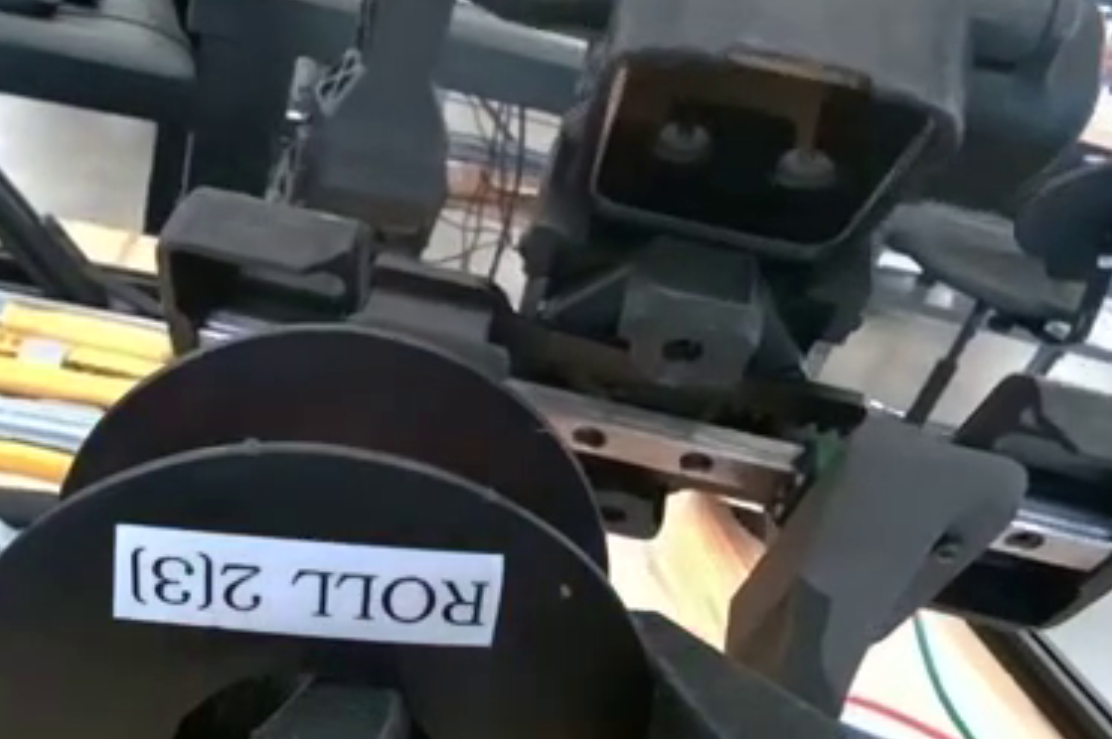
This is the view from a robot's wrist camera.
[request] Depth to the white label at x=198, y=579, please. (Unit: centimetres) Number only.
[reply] 8.8
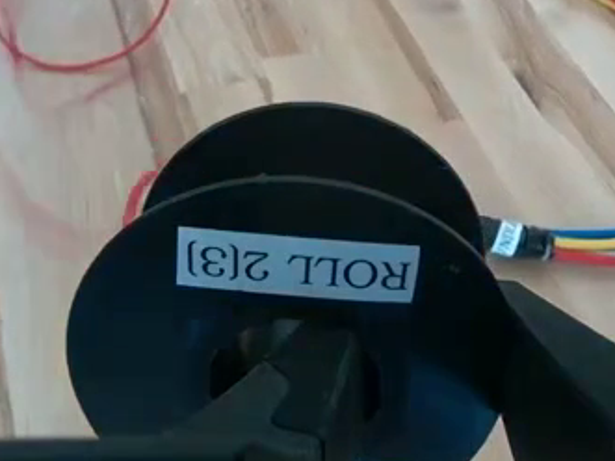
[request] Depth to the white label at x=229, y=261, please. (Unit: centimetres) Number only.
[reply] 8.7
